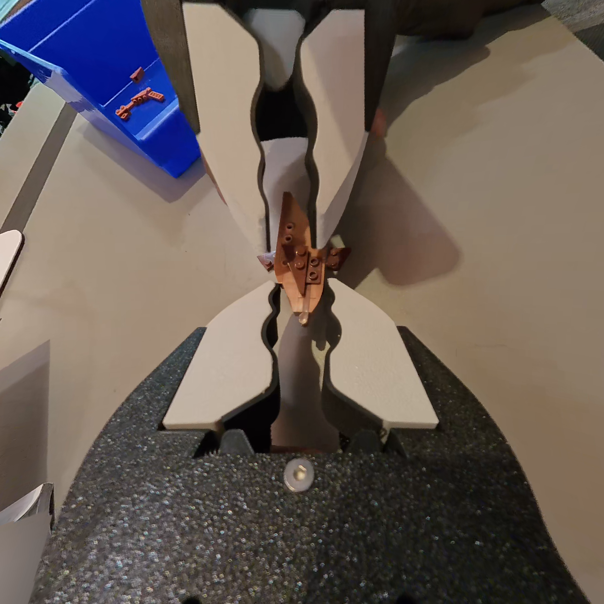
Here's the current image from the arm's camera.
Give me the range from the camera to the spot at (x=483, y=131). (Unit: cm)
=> ~18.4 centimetres.
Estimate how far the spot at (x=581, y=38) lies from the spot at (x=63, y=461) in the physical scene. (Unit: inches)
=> ~19.4 inches.
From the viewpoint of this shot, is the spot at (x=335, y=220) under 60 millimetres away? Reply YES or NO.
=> NO.
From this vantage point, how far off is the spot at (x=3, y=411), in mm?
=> ~202 millimetres.
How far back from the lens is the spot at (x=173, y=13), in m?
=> ~0.091 metres.
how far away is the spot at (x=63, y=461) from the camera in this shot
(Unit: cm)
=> ~17.1 centimetres.
